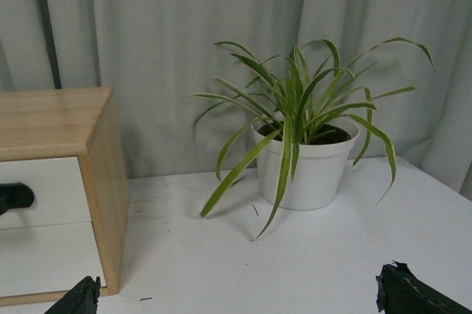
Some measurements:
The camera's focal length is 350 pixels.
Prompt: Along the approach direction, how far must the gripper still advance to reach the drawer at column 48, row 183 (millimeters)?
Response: Roughly 238 millimeters.

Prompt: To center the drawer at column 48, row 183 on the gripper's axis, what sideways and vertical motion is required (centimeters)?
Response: In the gripper's own frame, pointing the fingers straight at the drawer at column 48, row 183 calls for a shift of 15.9 centimeters to the left and 9.2 centimeters down.

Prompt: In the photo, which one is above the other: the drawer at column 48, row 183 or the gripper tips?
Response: The drawer at column 48, row 183 appears above the gripper tips in the photo.

